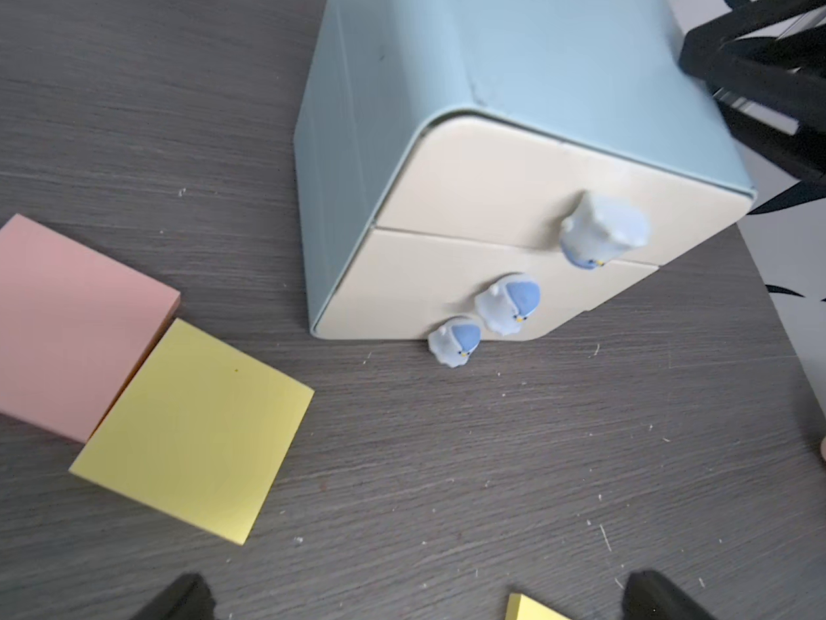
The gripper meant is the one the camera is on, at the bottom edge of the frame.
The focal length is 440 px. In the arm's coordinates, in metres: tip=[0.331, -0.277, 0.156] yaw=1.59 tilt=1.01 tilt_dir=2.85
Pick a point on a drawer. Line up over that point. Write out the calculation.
Drawer: pixel (505, 168)
Where the gripper would land: (279, 592)
Gap right in the picture ≈ 0.031 m
Gap up in the picture ≈ 0.123 m
Picture right, in the arm's axes = (cos(yaw), sin(yaw)) = (cos(1.59), sin(1.59)) = (-0.019, 1.000)
Picture up, in the arm's axes = (-sin(yaw), cos(yaw)) = (-1.000, -0.019)
Move = gap right · picture right + gap up · picture up = 0.031 · (-0.019, 1.000) + 0.123 · (-1.000, -0.019) = (-0.124, 0.029) m
Target = tip + move = (0.331, -0.277) + (-0.124, 0.029) = (0.207, -0.248) m
Length of the move = √((-0.124)² + 0.029²) = 0.127 m
Lined up to begin with (within 0.02 m)? 0.127 ≥ 0.02, so no
